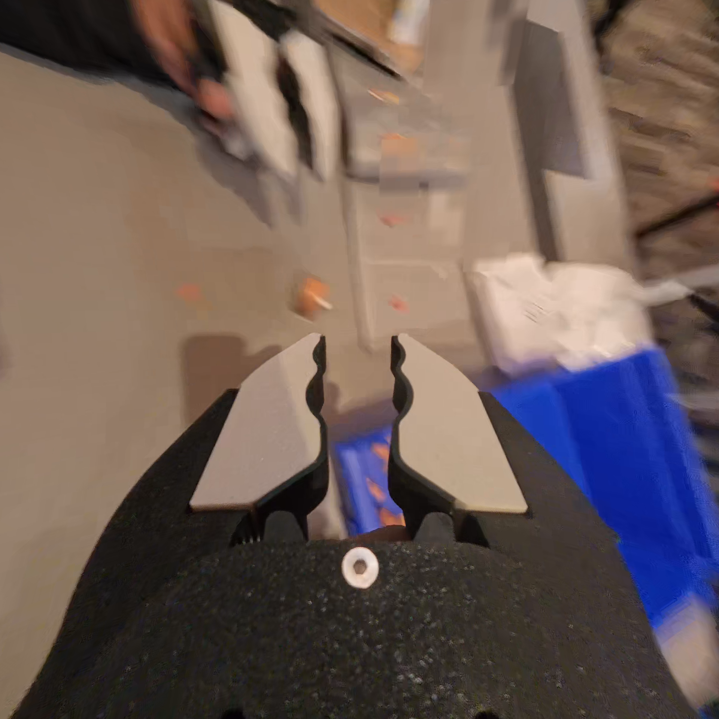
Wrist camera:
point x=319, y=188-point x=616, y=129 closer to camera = Point x=319, y=188
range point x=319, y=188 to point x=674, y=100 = 3551 mm
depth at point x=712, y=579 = 1574 mm
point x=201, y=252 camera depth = 261 mm
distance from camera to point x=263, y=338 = 266 mm
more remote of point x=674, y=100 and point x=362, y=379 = Point x=674, y=100
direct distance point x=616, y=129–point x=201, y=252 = 2824 mm
